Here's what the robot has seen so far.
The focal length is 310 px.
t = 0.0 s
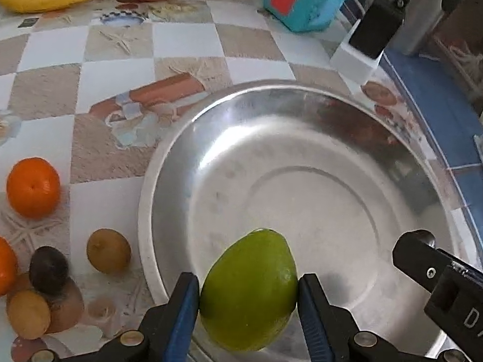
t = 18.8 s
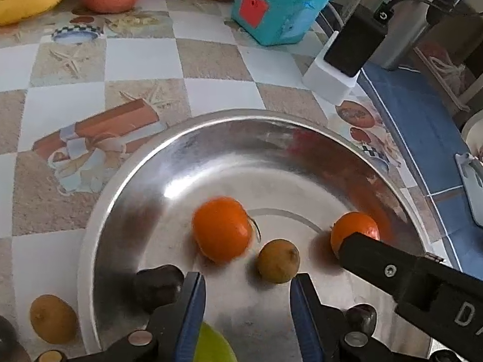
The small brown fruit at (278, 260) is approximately 0.027 m in width.
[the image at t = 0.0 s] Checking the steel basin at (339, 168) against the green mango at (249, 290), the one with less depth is the green mango.
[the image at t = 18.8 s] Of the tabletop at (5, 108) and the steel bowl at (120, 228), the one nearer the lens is the steel bowl.
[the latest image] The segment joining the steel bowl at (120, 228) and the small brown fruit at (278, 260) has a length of 0.090 m.
